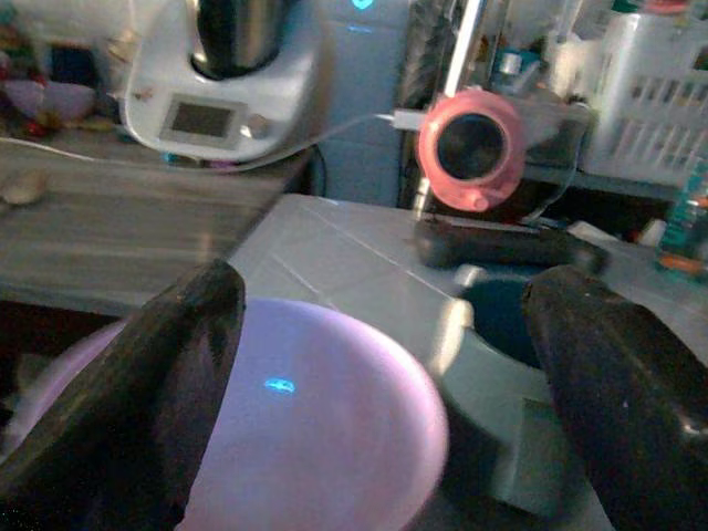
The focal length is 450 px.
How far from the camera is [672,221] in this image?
0.51 metres

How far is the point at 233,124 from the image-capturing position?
26.00 inches

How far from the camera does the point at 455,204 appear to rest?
0.56 meters

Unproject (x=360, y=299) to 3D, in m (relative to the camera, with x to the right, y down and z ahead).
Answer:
(0.005, 0.033, 0.371)

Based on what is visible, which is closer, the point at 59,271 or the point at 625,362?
the point at 625,362

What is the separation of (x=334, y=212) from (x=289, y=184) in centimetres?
14.0

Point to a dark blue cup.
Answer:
(510, 314)

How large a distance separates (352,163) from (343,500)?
0.71 m

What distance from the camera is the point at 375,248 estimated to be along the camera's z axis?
1.545 feet

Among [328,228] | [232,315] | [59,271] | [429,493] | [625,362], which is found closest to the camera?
[625,362]

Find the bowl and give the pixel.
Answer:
[311, 409]

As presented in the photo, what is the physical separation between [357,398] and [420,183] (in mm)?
418

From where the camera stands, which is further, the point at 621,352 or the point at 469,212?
the point at 469,212

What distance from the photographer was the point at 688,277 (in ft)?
1.58

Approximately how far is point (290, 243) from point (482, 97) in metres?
0.28

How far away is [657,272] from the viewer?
491mm

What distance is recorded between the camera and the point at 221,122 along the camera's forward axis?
26.17 inches

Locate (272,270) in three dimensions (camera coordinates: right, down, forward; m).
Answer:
(-0.074, 0.010, 0.408)

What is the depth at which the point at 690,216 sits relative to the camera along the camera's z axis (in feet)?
1.61
